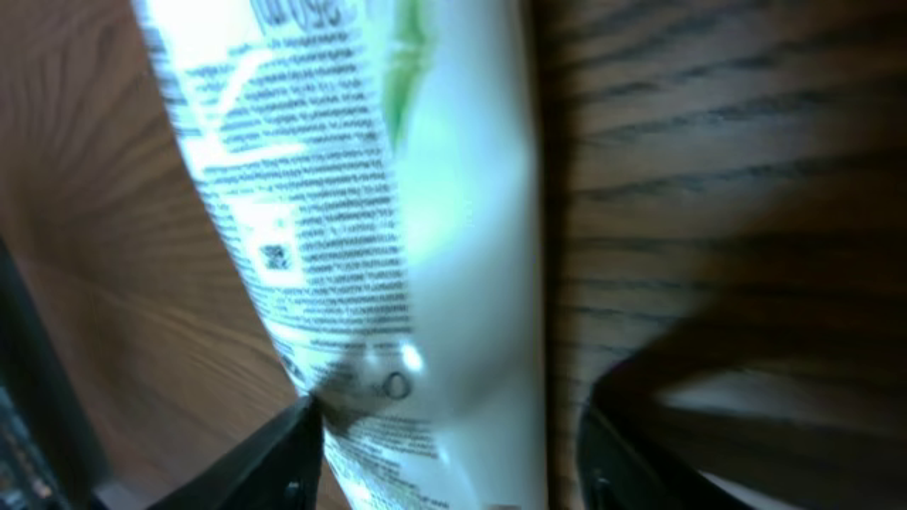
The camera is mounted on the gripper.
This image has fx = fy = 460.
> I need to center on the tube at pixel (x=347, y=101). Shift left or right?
Left
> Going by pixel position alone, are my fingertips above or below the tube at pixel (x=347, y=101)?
Below
